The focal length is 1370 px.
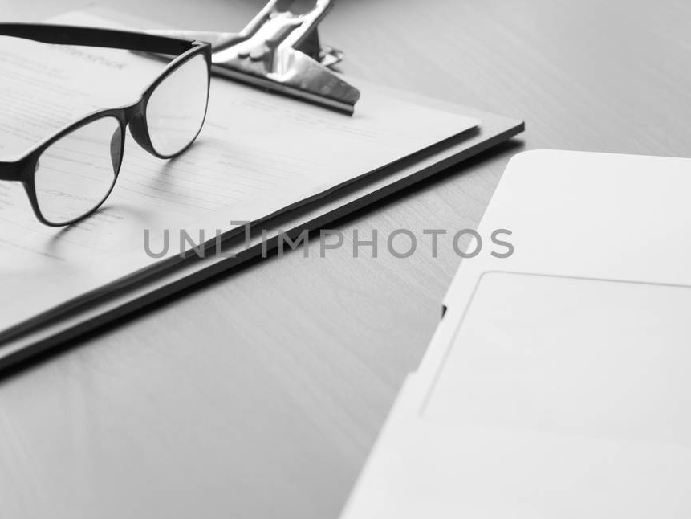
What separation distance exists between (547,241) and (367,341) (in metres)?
0.09

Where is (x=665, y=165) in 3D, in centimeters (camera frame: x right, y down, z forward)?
(15, -4, 63)

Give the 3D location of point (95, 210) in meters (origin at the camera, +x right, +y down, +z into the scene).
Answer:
(-0.11, -0.02, 0.59)

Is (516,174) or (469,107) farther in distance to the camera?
(469,107)

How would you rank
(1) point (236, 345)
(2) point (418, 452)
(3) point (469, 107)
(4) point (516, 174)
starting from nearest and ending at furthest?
(2) point (418, 452)
(1) point (236, 345)
(4) point (516, 174)
(3) point (469, 107)

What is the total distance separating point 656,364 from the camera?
47 centimetres

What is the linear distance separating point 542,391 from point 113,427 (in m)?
0.15

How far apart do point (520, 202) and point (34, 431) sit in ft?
0.79

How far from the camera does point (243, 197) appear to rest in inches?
23.9

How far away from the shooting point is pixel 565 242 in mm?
561

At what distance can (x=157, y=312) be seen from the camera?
538mm

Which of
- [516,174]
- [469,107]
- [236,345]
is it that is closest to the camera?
[236,345]

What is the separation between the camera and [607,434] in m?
0.43

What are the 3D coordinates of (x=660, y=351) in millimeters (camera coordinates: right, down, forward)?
(109, 32, 477)

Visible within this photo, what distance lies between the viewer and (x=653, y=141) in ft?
2.30

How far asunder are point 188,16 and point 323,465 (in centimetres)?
48

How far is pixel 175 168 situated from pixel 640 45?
0.34 m

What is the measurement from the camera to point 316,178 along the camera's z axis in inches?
24.5

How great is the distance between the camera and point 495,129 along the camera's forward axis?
2.27 feet

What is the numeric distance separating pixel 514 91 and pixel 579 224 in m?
0.21

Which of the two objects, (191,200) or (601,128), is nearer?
(191,200)

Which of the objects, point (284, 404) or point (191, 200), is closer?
point (284, 404)

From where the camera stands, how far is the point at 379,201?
2.07ft
